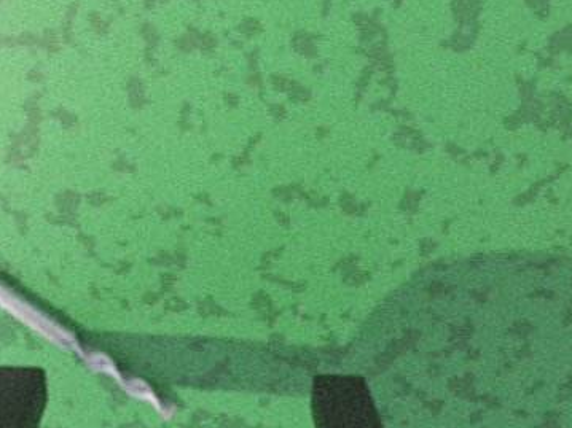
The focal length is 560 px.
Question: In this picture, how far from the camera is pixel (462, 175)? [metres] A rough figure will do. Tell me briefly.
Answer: Relative to the camera, pixel (462, 175) sits at a depth of 0.14 metres.

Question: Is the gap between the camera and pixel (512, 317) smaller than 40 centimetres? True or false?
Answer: true

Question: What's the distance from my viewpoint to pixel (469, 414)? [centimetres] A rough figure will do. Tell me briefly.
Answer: In this image, the depth of pixel (469, 414) is roughly 17 centimetres.

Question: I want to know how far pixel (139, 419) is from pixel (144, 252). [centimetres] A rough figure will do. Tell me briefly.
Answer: The distance separating pixel (139, 419) and pixel (144, 252) is roughly 5 centimetres.

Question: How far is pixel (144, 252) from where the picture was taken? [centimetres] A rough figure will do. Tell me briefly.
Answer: Relative to the camera, pixel (144, 252) sits at a depth of 13 centimetres.

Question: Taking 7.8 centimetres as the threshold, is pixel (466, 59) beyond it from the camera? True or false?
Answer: true

